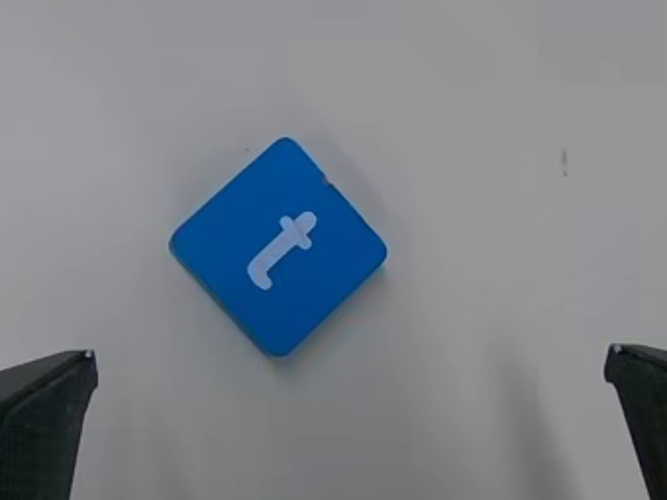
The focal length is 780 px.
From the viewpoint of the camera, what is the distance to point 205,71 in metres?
0.157

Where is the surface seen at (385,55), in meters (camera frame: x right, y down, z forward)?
(0.011, -0.040, 0.166)

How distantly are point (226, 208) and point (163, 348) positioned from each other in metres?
0.029

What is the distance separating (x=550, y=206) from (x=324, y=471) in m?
0.074

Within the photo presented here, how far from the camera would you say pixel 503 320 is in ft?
0.535

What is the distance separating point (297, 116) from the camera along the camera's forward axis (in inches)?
6.27

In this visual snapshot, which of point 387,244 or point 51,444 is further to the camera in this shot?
point 387,244

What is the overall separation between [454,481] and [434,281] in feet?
0.134

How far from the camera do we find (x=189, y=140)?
0.154 meters

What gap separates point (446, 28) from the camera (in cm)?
17.0

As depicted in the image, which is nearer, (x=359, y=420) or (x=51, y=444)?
(x=51, y=444)

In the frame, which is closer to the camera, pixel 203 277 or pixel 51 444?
pixel 51 444

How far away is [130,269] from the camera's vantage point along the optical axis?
5.78 inches

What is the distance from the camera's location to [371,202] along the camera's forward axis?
16.0 cm

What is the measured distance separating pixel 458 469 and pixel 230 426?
47 mm

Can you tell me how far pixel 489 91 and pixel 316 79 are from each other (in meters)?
0.037

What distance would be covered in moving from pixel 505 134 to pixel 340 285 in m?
0.053

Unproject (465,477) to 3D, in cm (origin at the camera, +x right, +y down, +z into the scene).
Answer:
(2.7, 4.6, 15.7)

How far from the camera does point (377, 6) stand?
16.7 centimetres

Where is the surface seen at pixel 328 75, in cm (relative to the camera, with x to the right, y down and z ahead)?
(-0.1, -3.6, 16.2)

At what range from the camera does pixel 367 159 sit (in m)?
0.161
